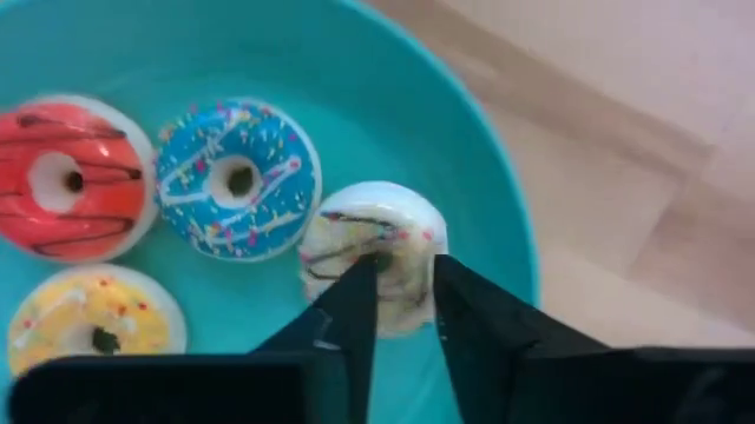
Question: what depth is the blue-iced donut @ (236, 178) at
Give it in cm. Round it. Write numbers in words.
Answer: twelve centimetres

Question: Tell me whether the small white-iced donut @ (353, 236) is left or right of the end effector.
Answer: left

Question: Where's the blue-iced donut @ (236, 178) relative to the claw, left or right?
Answer: left

Question: What's the distance from my viewpoint to the small white-iced donut @ (353, 236)? Give it in cm. Round it. Write numbers in words.
Answer: eleven centimetres

